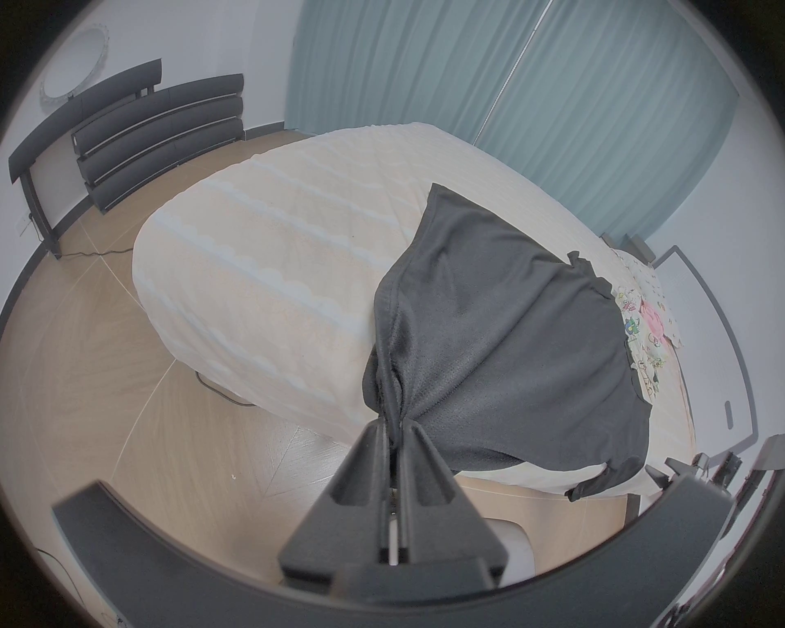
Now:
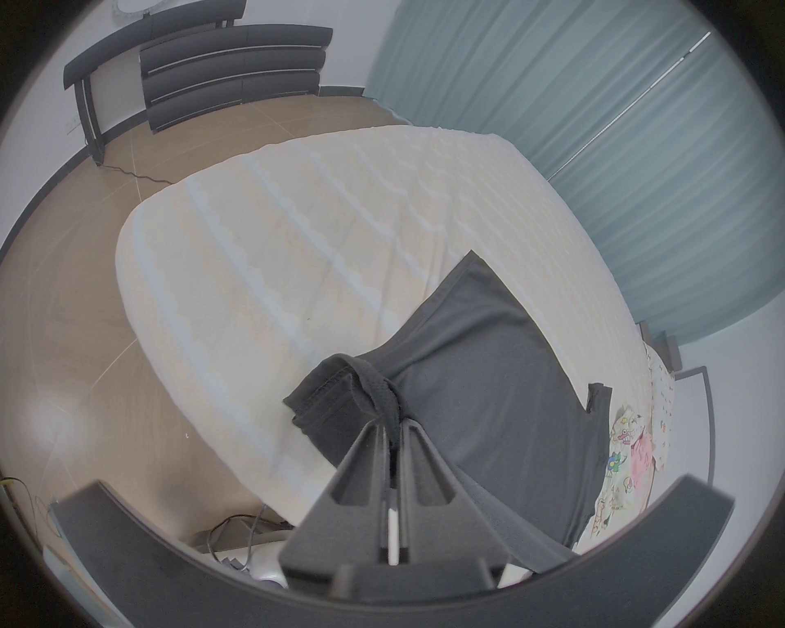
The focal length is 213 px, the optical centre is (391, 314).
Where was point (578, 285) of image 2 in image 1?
[528, 207]
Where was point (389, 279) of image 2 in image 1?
[389, 207]
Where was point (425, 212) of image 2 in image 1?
[392, 171]
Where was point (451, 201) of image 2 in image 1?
[406, 164]
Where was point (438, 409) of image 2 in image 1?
[467, 272]
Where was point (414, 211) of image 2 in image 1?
[384, 171]
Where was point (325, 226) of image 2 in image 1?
[328, 185]
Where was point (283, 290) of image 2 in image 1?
[318, 219]
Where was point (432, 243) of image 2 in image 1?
[406, 186]
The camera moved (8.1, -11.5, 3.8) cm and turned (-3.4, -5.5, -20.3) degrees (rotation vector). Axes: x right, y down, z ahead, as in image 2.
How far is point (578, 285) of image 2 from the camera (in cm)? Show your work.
In image 1: (528, 207)
Lens distortion: too large to triangulate
Depth by eye ~ 46.9 cm
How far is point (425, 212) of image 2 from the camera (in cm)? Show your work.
In image 1: (392, 171)
Lens distortion: too large to triangulate
Depth by eye ~ 29.4 cm
